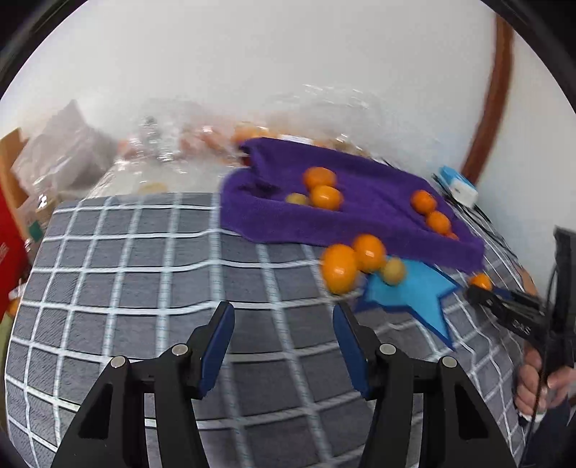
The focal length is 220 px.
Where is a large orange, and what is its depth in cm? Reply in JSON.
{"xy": [338, 269], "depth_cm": 16.4}
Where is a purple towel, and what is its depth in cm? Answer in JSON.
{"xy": [377, 192], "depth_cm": 32.2}
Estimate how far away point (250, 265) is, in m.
0.18
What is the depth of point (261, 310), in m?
0.15
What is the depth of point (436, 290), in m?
0.20
